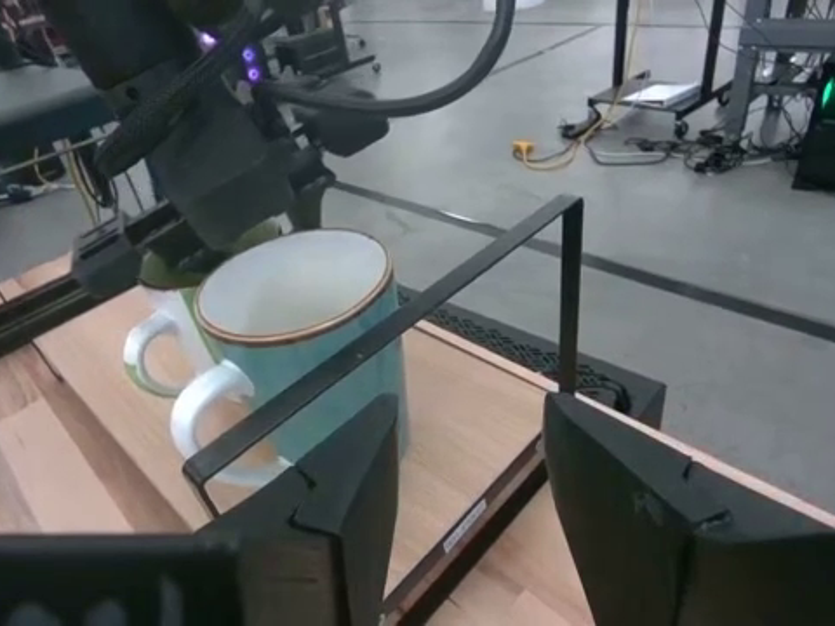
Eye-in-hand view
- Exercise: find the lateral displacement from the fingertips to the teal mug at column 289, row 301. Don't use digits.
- Seventy-four millimetres to the left
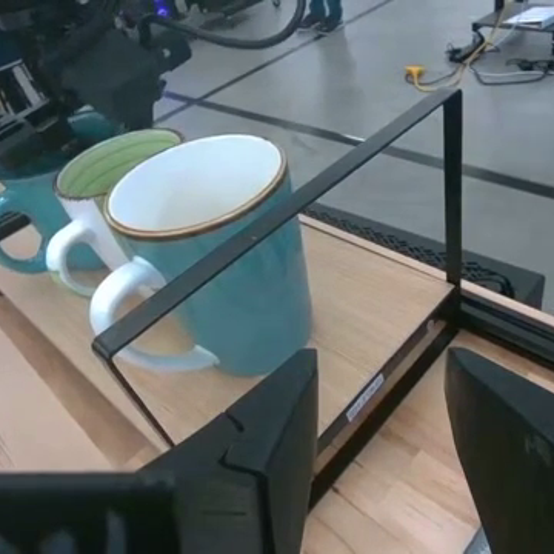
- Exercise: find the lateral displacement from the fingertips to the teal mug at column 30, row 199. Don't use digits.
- Two hundred forty-one millimetres to the left
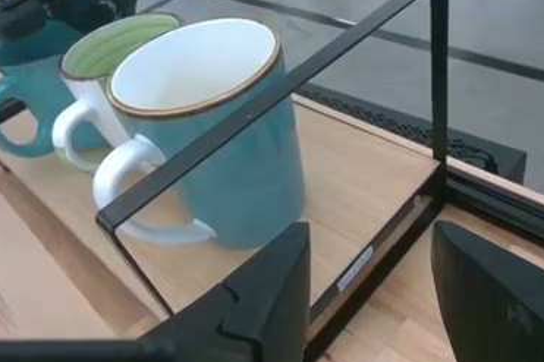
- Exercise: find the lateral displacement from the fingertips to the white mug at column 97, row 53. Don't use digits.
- One hundred seventy-three millimetres to the left
